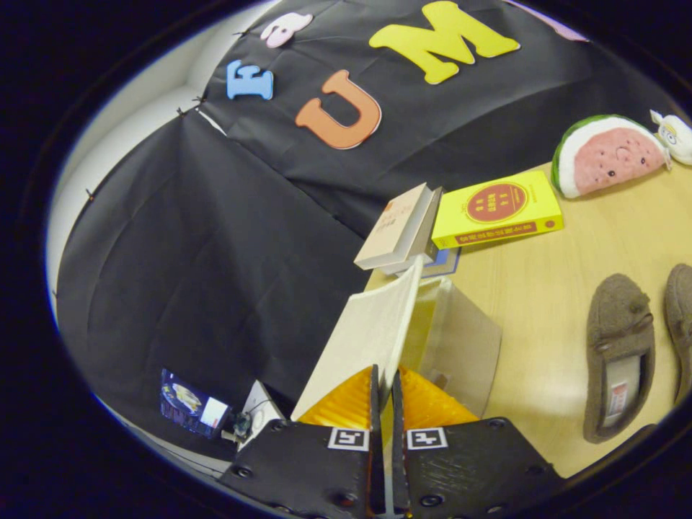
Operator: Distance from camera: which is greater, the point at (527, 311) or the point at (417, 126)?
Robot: The point at (417, 126)
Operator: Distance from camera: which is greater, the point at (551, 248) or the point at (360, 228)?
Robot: The point at (360, 228)
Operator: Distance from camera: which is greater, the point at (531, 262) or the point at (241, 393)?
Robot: The point at (241, 393)
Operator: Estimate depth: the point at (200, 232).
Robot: 99.1cm
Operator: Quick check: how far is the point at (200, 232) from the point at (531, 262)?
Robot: 127.3cm
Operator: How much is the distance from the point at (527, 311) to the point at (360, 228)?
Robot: 92.1cm
